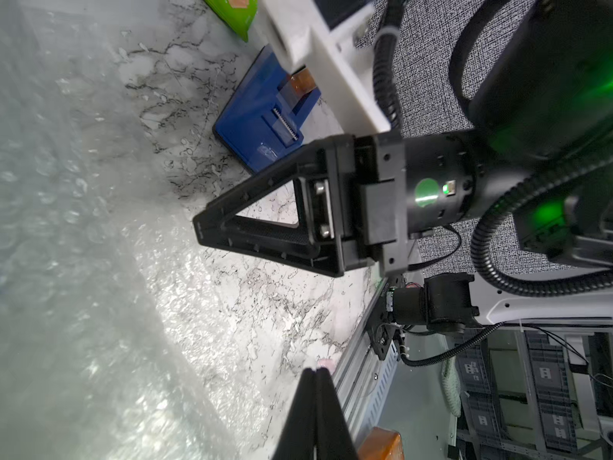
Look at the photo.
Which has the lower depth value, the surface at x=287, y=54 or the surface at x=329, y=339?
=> the surface at x=287, y=54
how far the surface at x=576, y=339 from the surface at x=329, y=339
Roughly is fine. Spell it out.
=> six hundred forty millimetres
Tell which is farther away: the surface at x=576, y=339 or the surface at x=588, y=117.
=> the surface at x=576, y=339
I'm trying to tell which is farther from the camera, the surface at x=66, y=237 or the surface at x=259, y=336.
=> the surface at x=259, y=336
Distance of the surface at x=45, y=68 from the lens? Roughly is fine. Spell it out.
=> one hundred forty-nine millimetres
